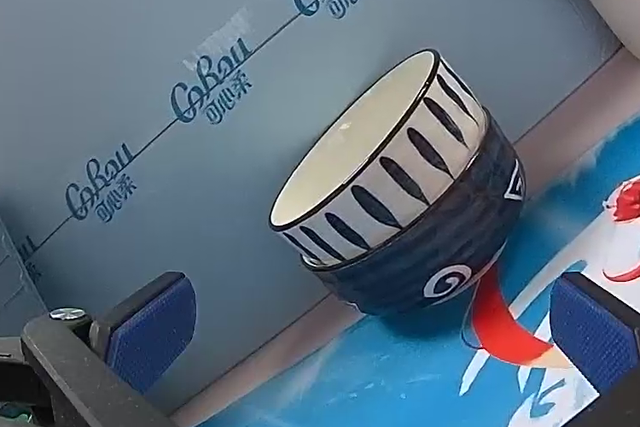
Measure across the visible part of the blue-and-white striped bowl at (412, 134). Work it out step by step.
Real size ≈ 9.9 cm
Opposite edges: (296, 250), (463, 82)
Size in the image = √((463 − 296)² + (250 − 82)²) = 237 px
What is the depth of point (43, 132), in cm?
31.9
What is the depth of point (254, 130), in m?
0.336
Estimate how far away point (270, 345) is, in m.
0.360
